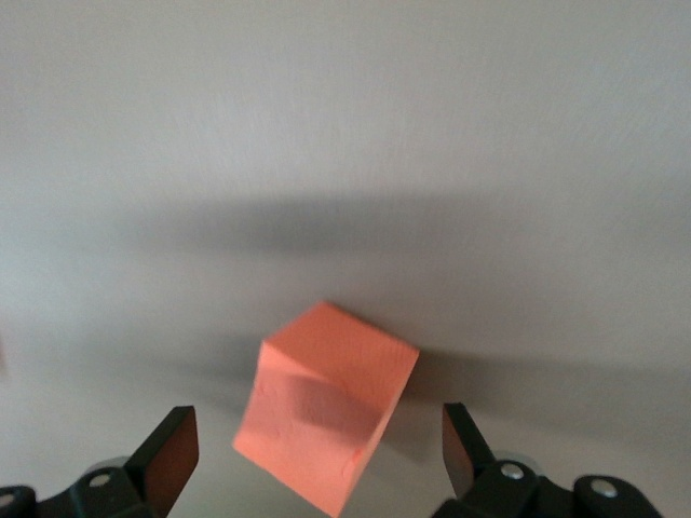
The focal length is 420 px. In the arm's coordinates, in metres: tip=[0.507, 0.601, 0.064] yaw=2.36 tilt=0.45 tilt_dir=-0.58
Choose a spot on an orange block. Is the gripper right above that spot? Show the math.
Orange block: pixel (324, 420)
Going straight down, the gripper lands at: (328, 404)
Offset right in the image ≈ -0.002 m
Offset up in the image ≈ -0.008 m
Image right, in the arm's axes = (cos(yaw), sin(yaw)) = (cos(2.36), sin(2.36)) = (-0.710, 0.704)
Image up, in the arm's axes = (-sin(yaw), cos(yaw)) = (-0.704, -0.710)
Move = offset right × image right + offset up × image up = -0.002 × (-0.710, 0.704) + (-0.008) × (-0.704, -0.710) = (0.007, 0.004) m
New position = tip + move = (0.507, 0.601) + (0.007, 0.004) = (0.514, 0.605) m
Distance to move = √(0.007² + 0.004²) = 0.008 m
Lined up (within 0.02 m)? 0.008 < 0.02, so yes
